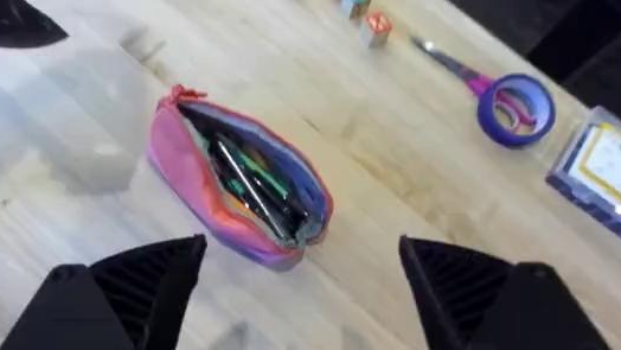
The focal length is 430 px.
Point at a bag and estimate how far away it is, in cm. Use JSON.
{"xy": [243, 178], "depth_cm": 47.4}
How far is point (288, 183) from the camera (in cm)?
47.9
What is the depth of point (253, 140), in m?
0.456
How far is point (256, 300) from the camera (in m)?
0.472
